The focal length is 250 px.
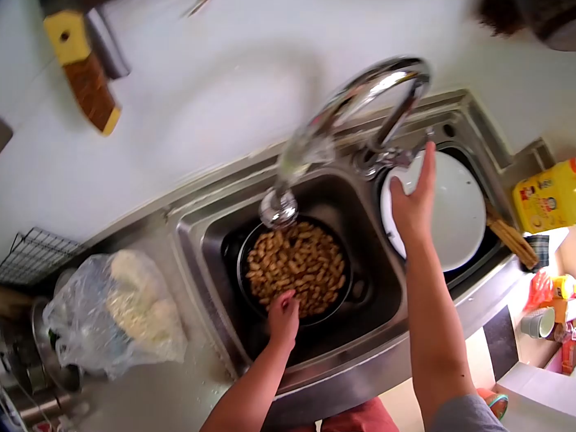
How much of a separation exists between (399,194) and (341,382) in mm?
386

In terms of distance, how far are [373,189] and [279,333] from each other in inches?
13.53

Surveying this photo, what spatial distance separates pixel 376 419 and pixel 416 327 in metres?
0.33

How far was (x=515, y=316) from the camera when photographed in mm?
1038

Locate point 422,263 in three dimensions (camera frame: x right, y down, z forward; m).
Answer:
(0.184, 0.068, 0.309)

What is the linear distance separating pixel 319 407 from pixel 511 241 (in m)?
0.57

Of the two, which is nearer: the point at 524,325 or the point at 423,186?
the point at 423,186

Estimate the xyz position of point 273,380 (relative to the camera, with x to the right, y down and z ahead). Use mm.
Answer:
(-34, 287, 372)

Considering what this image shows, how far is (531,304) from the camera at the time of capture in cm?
102.1

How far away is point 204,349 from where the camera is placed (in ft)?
1.41

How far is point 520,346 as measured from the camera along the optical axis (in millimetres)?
966

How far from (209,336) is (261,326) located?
152 mm

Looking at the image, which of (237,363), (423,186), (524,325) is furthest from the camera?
(524,325)

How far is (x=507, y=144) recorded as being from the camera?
429 millimetres

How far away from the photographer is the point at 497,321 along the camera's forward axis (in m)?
1.02

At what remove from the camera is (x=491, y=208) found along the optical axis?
0.47 meters

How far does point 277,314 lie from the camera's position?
47.6 cm

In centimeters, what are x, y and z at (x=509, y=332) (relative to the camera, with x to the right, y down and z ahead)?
(138.8, 79.4, 102.0)

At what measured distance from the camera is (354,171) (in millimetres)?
508

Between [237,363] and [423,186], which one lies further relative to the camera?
[237,363]

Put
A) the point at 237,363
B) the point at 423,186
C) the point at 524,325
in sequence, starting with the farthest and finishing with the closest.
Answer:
the point at 524,325, the point at 237,363, the point at 423,186

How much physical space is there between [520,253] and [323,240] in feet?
1.64
